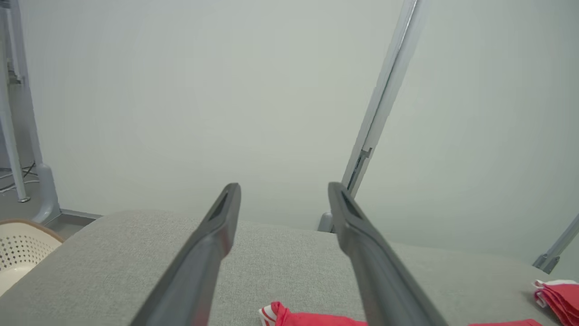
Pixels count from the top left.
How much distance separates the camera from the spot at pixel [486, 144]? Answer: ~72.0 cm.
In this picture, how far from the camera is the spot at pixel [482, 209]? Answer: ~82.4 cm.
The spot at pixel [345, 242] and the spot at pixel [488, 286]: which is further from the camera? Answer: The spot at pixel [488, 286].
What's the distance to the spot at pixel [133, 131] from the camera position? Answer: ~64.5 cm.
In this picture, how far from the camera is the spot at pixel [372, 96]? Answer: ~64.7 cm.
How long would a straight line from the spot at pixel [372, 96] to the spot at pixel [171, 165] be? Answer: ~64.8 cm.
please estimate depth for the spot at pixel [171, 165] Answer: ~69.4 cm.
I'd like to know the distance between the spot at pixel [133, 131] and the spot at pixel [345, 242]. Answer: ~75.7 cm.
